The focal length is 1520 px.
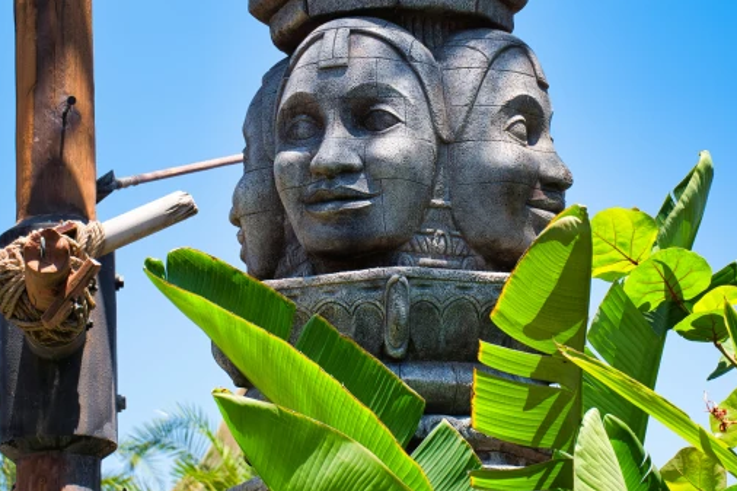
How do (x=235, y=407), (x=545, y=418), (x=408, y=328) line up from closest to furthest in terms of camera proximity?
(x=235, y=407) < (x=545, y=418) < (x=408, y=328)

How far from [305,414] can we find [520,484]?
0.56 metres

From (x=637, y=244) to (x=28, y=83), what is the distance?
2.83 m

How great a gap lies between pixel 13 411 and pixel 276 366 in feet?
8.83

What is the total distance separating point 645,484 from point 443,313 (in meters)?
3.33

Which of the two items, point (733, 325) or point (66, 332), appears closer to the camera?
point (733, 325)

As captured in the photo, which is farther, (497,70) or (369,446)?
(497,70)

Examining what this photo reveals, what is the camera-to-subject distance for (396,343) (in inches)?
240

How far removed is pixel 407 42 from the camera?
6.52m

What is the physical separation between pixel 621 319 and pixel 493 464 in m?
2.92

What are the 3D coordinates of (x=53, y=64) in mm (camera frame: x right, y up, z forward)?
(-1099, 629, 5269)

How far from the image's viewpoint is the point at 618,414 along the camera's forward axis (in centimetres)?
302

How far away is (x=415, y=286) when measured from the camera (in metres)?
6.14

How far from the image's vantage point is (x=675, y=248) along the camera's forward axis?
299 cm

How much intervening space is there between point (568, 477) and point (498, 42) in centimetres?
404

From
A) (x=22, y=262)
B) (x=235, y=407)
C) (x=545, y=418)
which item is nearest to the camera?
(x=235, y=407)

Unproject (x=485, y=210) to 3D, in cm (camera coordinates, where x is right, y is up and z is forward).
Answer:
(49, 15, 638)

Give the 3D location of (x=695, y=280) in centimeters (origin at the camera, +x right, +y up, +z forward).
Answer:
(65, -7, 303)

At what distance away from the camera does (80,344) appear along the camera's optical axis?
5101 millimetres

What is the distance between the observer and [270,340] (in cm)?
257

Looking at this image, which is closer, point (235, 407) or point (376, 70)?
point (235, 407)

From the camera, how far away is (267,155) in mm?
6717

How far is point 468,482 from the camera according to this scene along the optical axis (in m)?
2.96
